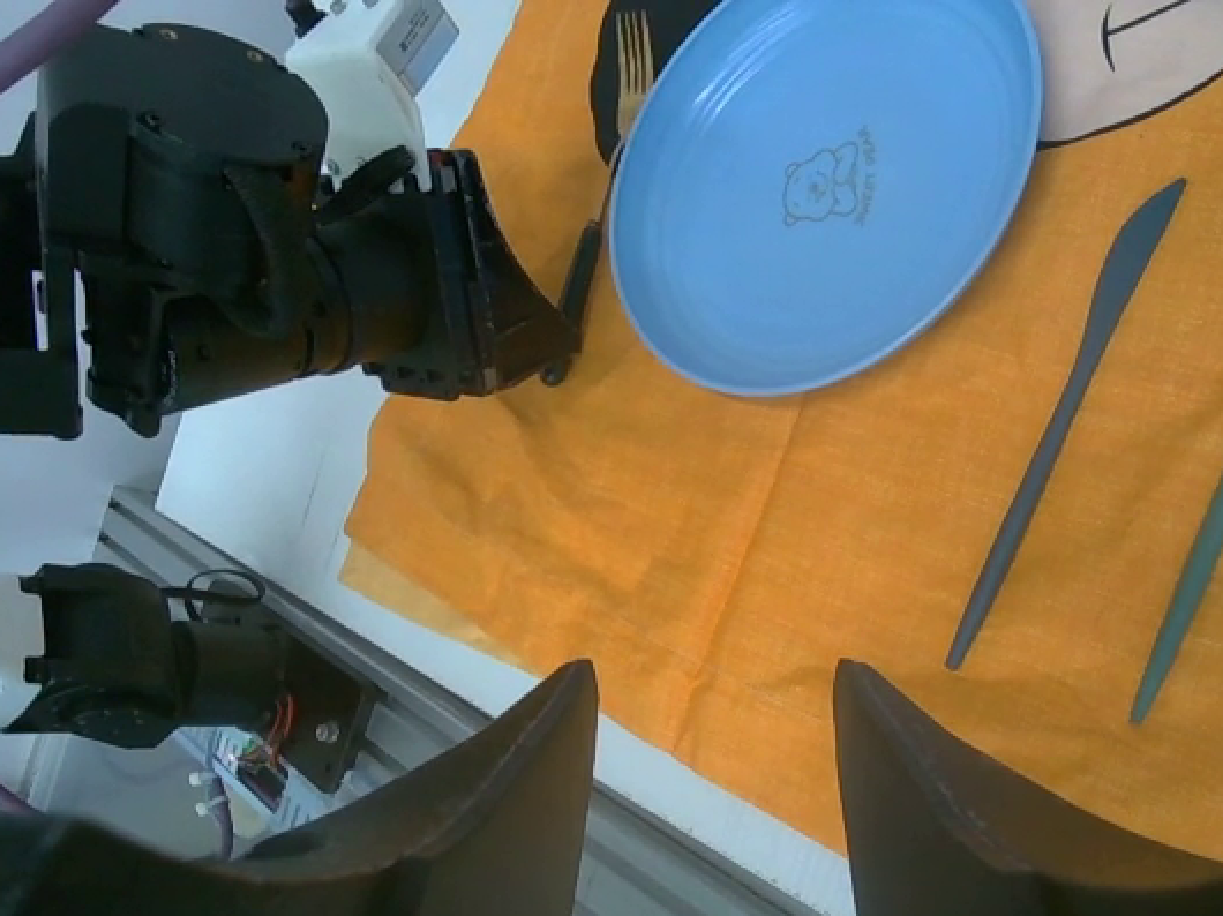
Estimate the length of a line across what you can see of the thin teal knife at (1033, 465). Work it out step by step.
True span ≈ 17.4 cm
Opposite edges: (953, 639), (1160, 191)
Span in pixels = √((1160 − 953)² + (639 − 191)²) = 494 px
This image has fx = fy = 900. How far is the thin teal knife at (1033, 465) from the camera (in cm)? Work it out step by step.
Distance from the camera = focal length × true span ÷ span in pixels = 900 × 17.4 ÷ 494 = 31.7 cm
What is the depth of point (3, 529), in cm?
71.4
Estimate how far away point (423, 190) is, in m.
0.375
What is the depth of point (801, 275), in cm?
39.4
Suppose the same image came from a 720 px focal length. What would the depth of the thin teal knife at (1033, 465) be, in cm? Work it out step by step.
Distance from the camera = focal length × true span ÷ span in pixels = 720 × 17.4 ÷ 494 = 25.4 cm
